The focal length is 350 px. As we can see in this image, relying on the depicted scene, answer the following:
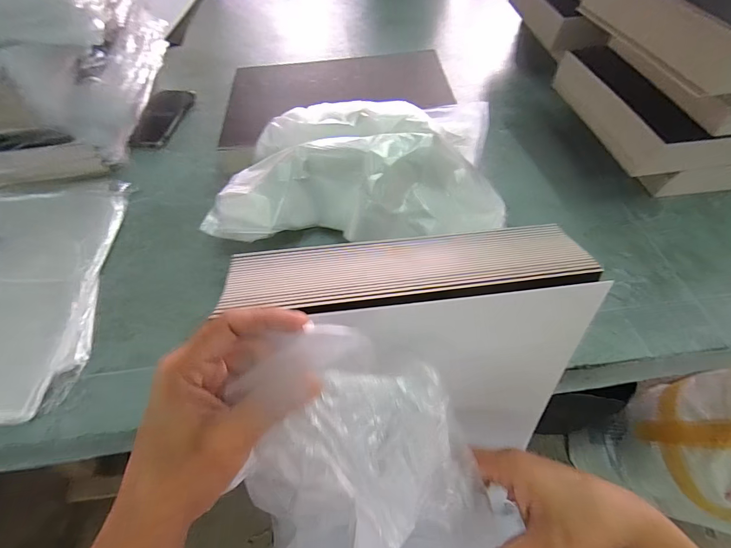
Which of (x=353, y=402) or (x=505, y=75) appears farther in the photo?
(x=505, y=75)

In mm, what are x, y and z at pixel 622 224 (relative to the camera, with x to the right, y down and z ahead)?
(371, -72, 512)

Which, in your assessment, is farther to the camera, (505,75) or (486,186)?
(505,75)

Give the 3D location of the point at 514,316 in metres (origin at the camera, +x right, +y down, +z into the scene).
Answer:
(0.105, 0.030, 0.251)

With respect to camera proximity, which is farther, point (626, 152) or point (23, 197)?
point (23, 197)

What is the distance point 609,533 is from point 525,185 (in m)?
0.477

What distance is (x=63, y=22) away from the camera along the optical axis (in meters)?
0.487

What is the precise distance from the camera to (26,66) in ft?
1.560

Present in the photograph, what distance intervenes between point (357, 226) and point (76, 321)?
0.363 metres

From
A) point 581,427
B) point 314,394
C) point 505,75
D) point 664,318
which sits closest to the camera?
point 314,394

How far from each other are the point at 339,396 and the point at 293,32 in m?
1.013

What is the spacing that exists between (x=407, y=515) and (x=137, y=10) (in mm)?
928

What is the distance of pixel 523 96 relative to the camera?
27.86 inches

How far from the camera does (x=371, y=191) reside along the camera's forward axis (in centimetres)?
44.7

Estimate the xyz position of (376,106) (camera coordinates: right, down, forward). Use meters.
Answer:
(0.015, -0.222, 0.468)

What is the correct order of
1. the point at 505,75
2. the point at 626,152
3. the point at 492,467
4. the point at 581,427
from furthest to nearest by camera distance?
the point at 581,427
the point at 505,75
the point at 626,152
the point at 492,467

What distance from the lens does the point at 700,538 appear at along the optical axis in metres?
0.964

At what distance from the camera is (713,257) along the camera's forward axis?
47.3 cm

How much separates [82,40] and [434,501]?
69.7cm

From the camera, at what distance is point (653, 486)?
2.837 feet

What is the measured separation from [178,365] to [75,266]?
416 millimetres

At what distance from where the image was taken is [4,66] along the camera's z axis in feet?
1.471

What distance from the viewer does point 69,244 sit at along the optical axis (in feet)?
1.622
